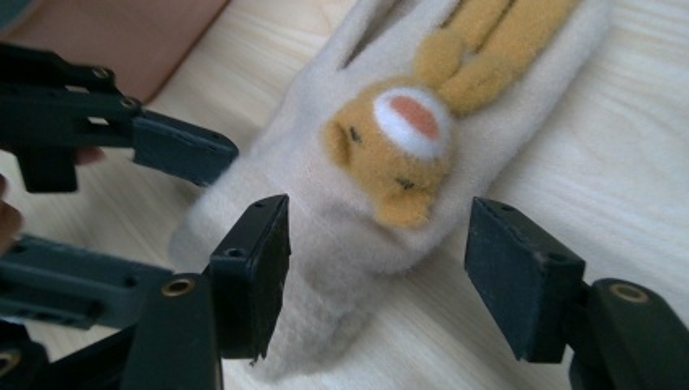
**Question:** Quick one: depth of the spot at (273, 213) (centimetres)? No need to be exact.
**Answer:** 9

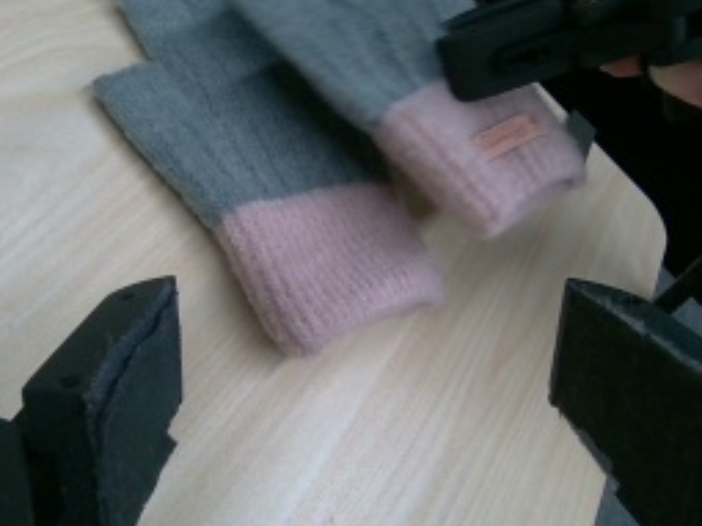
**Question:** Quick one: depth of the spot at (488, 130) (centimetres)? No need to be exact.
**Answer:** 21

